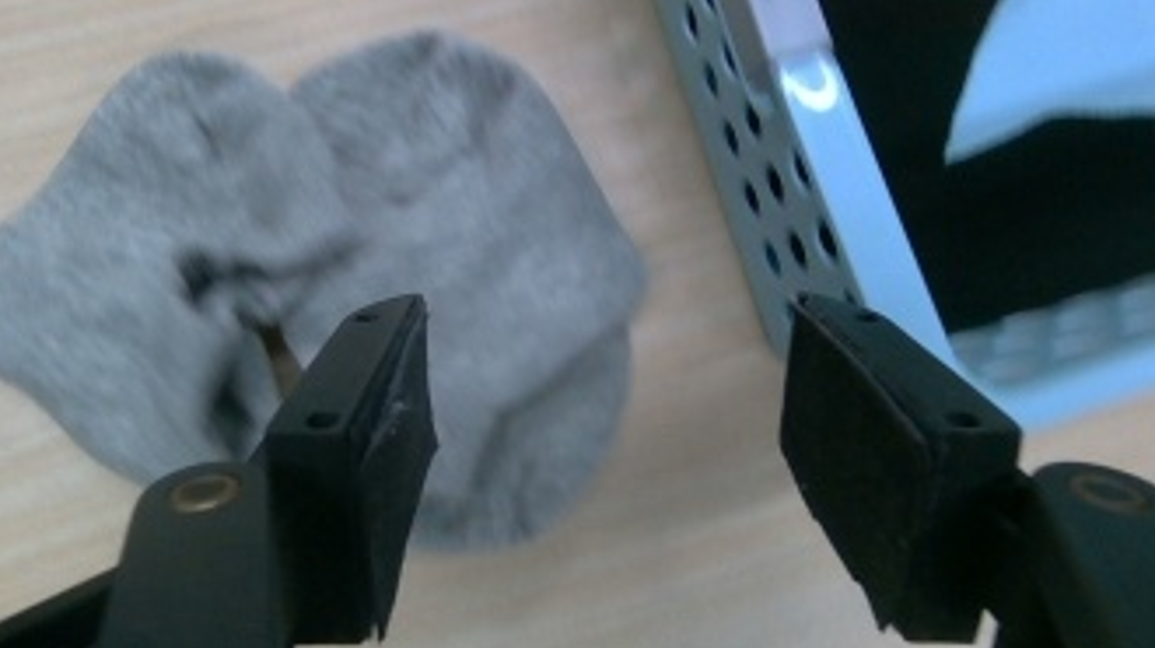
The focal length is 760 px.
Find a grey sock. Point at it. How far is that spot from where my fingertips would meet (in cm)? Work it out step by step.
Where the fingertips would meet: pixel (600, 355), depth ≈ 11.4 cm
Grey sock: pixel (295, 281), depth ≈ 18.3 cm
Ahead = object depth − fingertip depth = 18.3 − 11.4 = 6.9 cm
Right of the fingertips ≈ -6.7 cm
Down from the fingertips ≈ -1.3 cm
Distance = √(ahead² + right² + down²) = √(6.9² + (-6.7)² + (-1.3)²) = 9.7 cm
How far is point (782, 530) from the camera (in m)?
0.20
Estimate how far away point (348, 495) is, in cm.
7.3
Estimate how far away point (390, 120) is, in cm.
18.7
